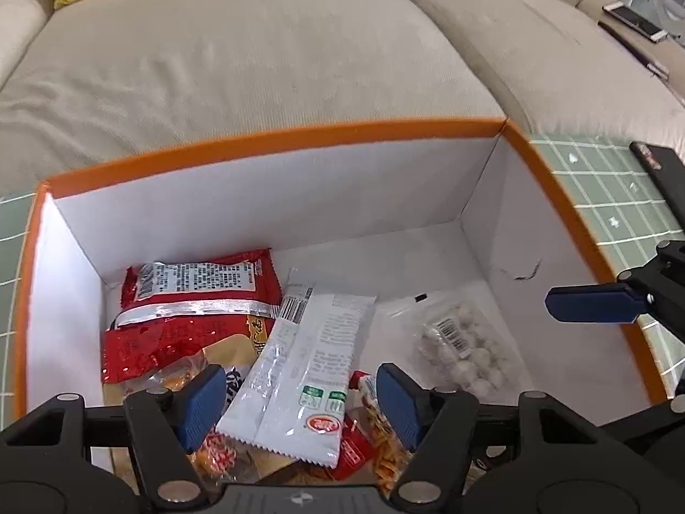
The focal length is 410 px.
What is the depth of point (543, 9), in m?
0.672
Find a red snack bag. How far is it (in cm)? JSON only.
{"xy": [181, 308], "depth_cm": 24.6}
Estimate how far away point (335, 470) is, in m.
0.203
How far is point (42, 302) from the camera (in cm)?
16.9
